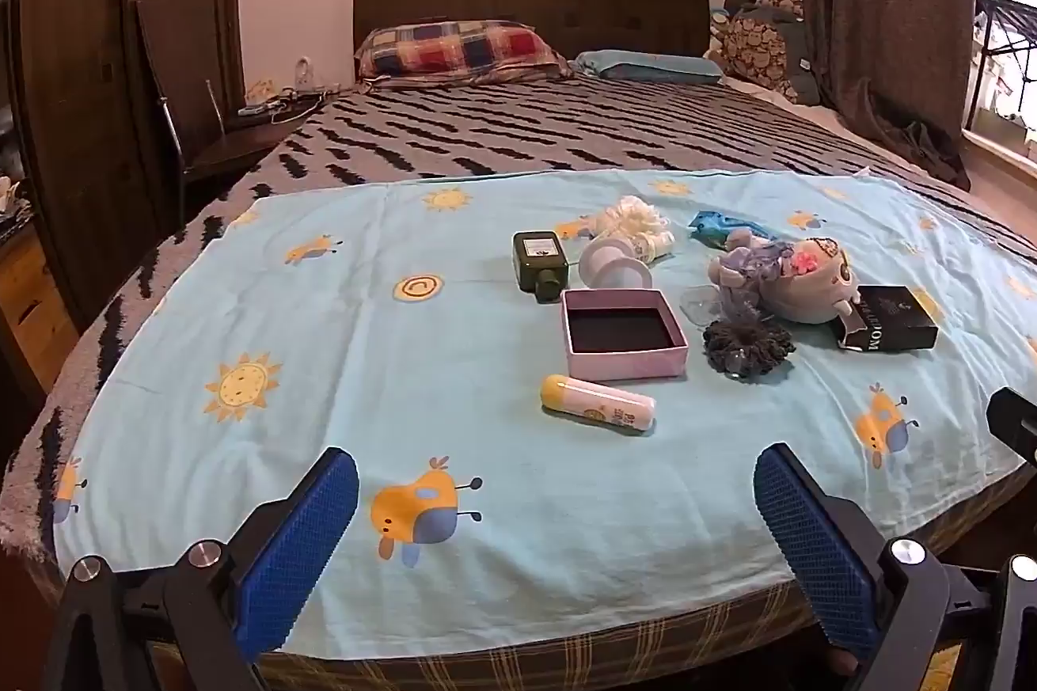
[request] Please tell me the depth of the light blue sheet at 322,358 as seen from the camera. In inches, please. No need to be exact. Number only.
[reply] 13
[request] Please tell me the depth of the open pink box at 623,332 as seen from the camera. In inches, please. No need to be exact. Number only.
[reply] 13
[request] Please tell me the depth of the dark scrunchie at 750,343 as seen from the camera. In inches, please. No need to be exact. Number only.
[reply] 12
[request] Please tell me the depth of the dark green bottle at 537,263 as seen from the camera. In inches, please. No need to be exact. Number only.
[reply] 16
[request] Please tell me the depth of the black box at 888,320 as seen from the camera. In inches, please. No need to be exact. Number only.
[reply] 13
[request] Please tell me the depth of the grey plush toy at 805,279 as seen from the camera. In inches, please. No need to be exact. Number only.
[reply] 13
